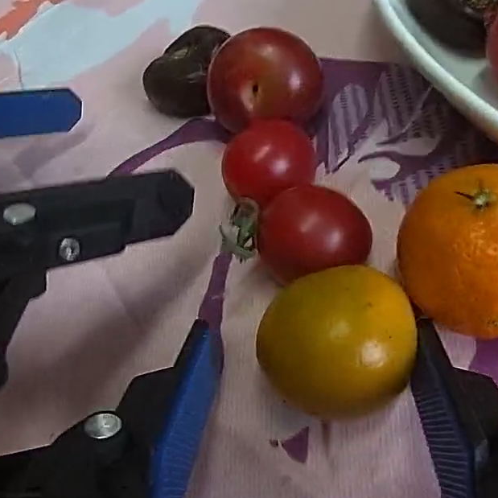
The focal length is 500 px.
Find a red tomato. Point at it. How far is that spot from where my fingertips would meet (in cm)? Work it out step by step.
Where the fingertips would meet: at (319, 344), depth ≈ 12.9 cm
Red tomato: at (310, 230), depth ≈ 12.6 cm
Forward = object depth - fingertip depth = 12.6 - 12.9 = -0.3 cm
Right of the fingertips ≈ -0.3 cm
Down from the fingertips ≈ -3.1 cm
Total distance = sqrt(forward^2 + right^2 + down^2) = sqrt((-0.3)^2 + (-0.3)^2 + (-3.1)^2) = 3.1 cm
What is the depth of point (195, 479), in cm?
11.2
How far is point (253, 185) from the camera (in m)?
0.143
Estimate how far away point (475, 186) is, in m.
0.112
